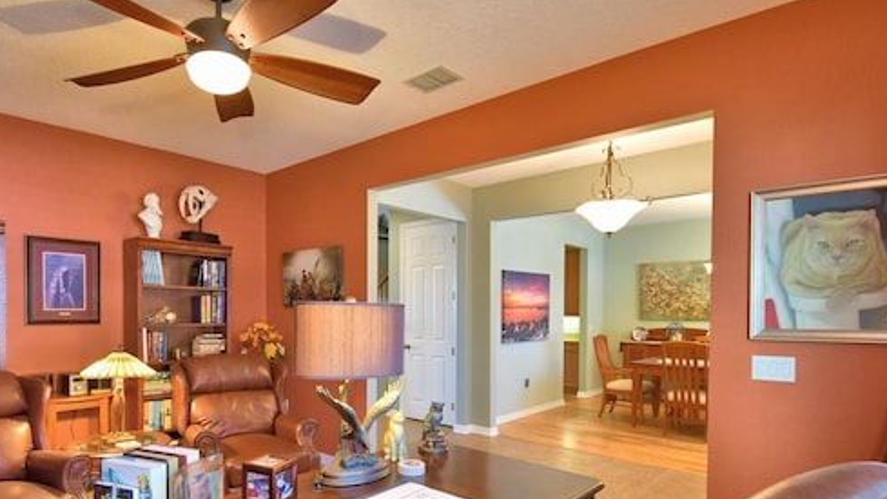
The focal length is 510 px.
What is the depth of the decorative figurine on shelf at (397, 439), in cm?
184.9
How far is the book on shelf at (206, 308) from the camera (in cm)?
448.2
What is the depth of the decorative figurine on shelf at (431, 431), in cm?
201.2
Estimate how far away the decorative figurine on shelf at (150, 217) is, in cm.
412.5
